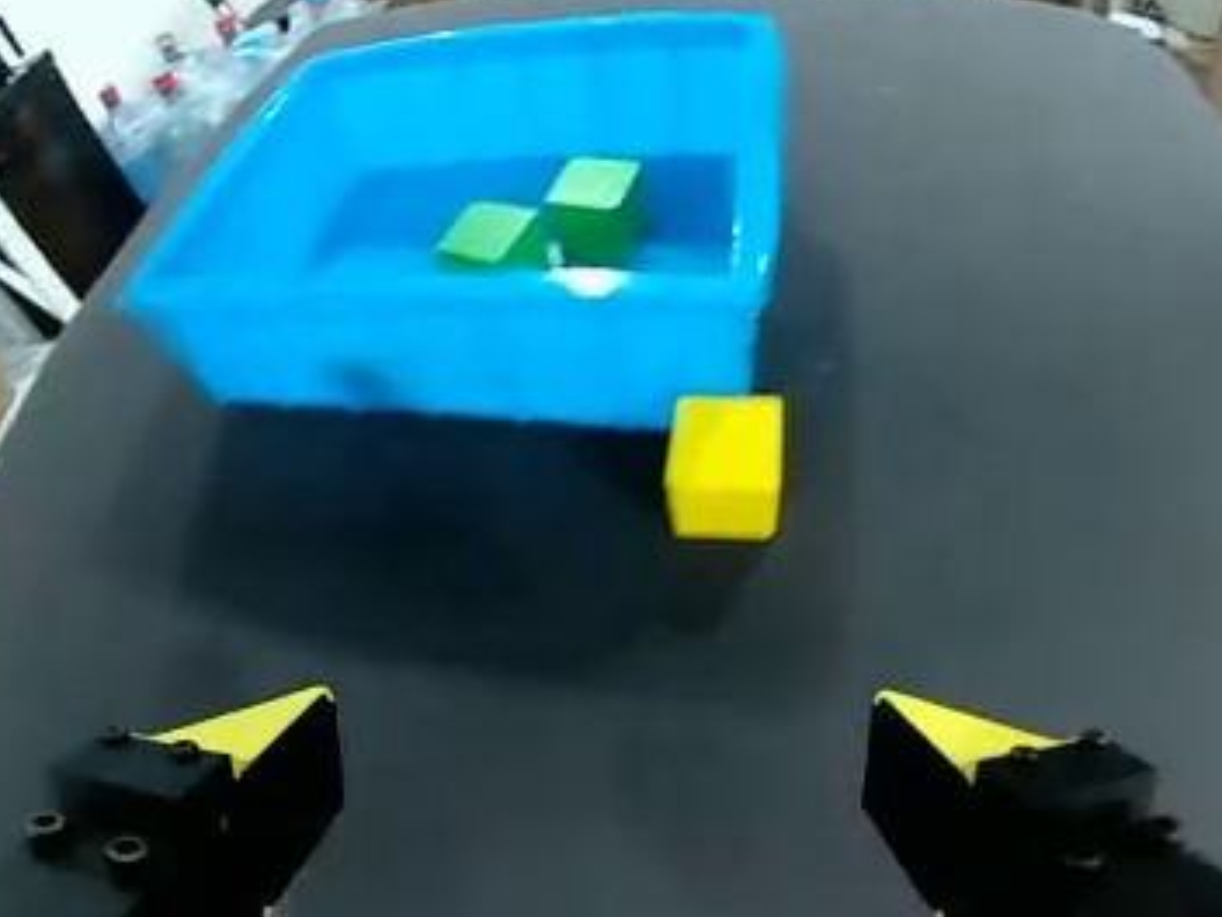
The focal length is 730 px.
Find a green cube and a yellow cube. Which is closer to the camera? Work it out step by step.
Green cube: at (591, 210), depth ~ 26.3 cm
Yellow cube: at (723, 453), depth ~ 20.1 cm
Depths: 20.1 < 26.3
Closer: yellow cube
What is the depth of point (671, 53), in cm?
27.9
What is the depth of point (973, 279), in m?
0.262
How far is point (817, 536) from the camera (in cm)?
21.5
